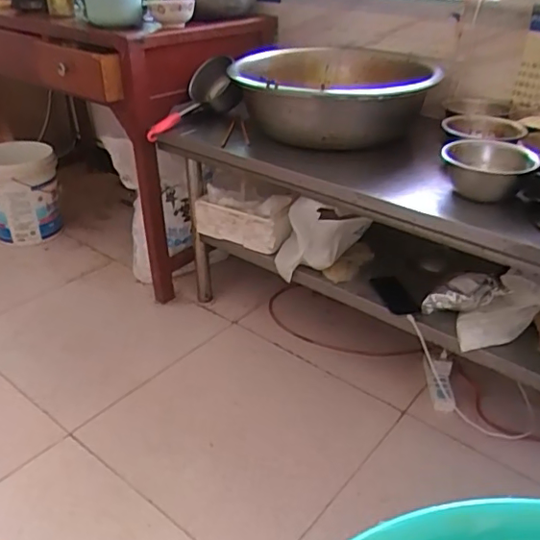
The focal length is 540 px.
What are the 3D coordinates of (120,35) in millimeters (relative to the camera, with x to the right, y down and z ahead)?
(-355, -558, 1292)

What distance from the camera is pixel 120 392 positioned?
4.928 feet

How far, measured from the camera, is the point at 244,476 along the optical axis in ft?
4.172

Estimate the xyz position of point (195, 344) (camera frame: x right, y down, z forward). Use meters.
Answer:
(-0.228, 0.228, 1.665)

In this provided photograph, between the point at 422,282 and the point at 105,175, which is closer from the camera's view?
the point at 422,282

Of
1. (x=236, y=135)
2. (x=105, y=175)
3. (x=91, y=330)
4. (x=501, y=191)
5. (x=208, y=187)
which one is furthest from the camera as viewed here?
(x=105, y=175)

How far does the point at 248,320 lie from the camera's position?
171.5cm

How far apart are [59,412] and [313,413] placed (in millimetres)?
667

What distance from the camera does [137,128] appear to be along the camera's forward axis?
4.857 ft

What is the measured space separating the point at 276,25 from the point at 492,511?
60.18 inches

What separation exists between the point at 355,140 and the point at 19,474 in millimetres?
1086

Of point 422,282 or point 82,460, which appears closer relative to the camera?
point 82,460

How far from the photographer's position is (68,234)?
218.1 centimetres

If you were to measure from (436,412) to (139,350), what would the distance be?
2.881 ft

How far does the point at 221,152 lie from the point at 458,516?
3.629 ft

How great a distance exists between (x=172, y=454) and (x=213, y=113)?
894 mm

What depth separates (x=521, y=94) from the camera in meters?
1.322

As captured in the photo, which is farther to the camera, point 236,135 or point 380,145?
point 236,135

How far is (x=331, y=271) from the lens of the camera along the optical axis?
1.481m

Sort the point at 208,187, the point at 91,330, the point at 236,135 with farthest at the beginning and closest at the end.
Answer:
1. the point at 91,330
2. the point at 208,187
3. the point at 236,135

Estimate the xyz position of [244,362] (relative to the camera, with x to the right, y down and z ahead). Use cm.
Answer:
(-7.5, 27.2, 159.7)

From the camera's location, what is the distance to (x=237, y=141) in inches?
55.85

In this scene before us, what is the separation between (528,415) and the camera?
4.499 ft
